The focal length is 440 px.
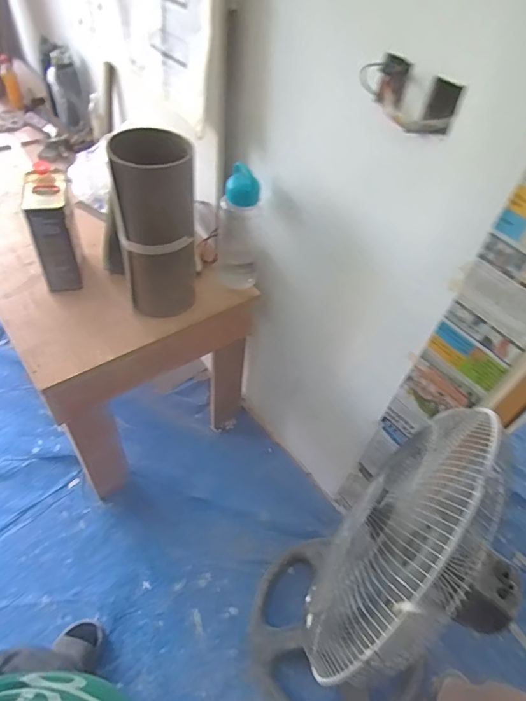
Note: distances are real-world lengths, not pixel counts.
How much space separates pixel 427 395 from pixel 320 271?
468 mm

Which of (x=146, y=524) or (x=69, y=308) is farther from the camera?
(x=146, y=524)

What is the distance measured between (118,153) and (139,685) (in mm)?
1264

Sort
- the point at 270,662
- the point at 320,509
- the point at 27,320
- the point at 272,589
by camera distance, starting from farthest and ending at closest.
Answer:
1. the point at 320,509
2. the point at 272,589
3. the point at 270,662
4. the point at 27,320

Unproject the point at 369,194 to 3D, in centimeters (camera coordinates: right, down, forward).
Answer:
(25.3, -36.9, 105.2)

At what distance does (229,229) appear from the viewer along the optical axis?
3.759 feet

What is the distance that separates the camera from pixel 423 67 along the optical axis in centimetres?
66.8

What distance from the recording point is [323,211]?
1.102 meters

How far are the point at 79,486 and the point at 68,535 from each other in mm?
150

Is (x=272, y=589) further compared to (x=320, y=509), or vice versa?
(x=320, y=509)

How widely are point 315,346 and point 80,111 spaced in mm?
1258

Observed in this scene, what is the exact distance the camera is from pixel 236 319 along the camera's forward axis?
118.3 centimetres

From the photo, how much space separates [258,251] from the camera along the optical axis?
122.1 cm

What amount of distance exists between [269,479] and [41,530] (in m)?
0.731

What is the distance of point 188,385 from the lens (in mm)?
1740

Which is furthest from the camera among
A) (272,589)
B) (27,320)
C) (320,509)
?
(320,509)

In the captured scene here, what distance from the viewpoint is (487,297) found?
0.725m

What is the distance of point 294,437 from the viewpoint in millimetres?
1591

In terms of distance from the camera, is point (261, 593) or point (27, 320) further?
point (261, 593)

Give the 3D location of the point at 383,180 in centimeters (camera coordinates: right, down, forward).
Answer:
(27.9, -39.4, 102.8)

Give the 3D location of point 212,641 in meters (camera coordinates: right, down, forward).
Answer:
(-0.138, 0.792, 1.205)

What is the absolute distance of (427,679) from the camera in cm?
116.0

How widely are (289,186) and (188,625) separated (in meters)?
1.198
